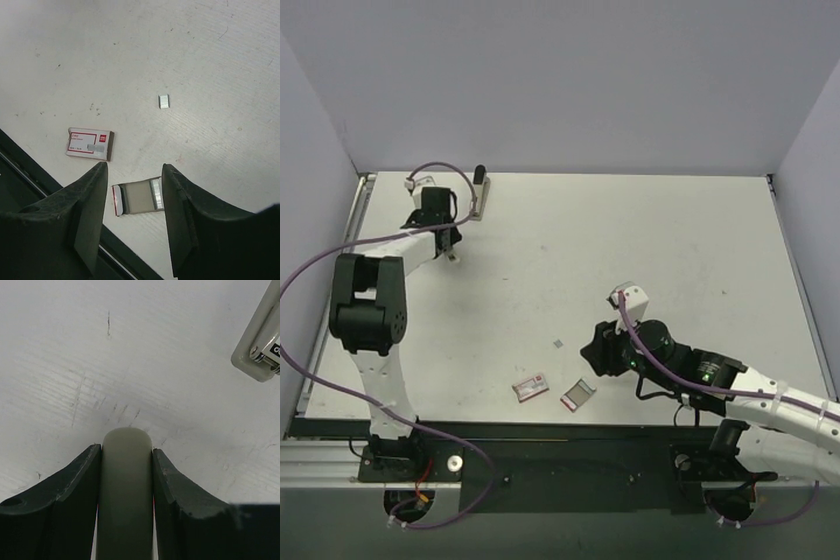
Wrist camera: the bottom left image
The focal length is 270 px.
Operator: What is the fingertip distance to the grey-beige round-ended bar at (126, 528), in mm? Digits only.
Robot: 43
